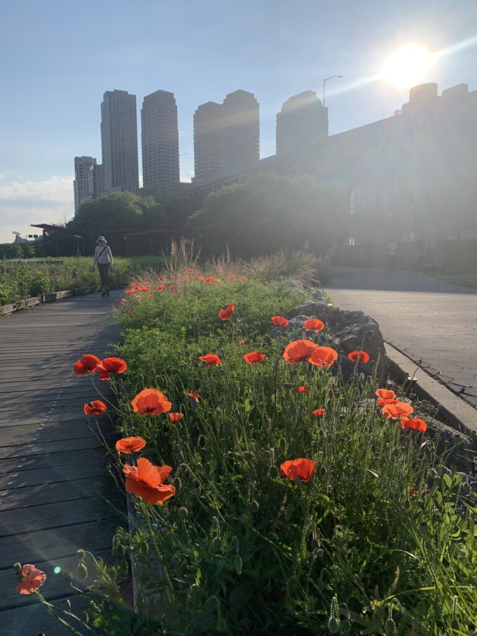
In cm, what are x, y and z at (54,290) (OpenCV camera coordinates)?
(-548, -80, 1386)

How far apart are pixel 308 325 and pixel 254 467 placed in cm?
90

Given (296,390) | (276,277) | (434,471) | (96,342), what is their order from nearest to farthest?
1. (434,471)
2. (296,390)
3. (96,342)
4. (276,277)

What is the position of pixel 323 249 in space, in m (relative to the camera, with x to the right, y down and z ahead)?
(4.79, -3.88, 26.31)

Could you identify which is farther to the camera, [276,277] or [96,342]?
[276,277]

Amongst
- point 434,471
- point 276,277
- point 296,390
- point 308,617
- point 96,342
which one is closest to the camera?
point 308,617

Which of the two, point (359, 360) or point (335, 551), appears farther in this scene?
point (359, 360)

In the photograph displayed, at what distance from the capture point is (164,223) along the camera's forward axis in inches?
2073

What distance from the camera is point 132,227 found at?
52.7m

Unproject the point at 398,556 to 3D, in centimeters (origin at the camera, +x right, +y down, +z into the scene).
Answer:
(45, 67, 131)

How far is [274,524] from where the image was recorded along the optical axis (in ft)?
4.38

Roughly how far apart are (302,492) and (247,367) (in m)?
1.48

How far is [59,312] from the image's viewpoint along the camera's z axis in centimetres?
1006

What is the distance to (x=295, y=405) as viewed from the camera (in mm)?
1827

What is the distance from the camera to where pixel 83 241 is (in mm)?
49812

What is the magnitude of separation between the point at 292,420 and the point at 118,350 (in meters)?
2.90

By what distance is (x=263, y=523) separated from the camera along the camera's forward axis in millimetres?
1383

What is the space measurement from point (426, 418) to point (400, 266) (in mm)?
29863

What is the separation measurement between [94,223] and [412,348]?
53.9 metres

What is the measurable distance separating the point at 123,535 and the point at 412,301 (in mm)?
10147

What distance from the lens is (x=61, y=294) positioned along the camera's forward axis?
43.5 feet

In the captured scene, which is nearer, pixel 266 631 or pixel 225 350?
pixel 266 631

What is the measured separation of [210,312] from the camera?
5.45 m
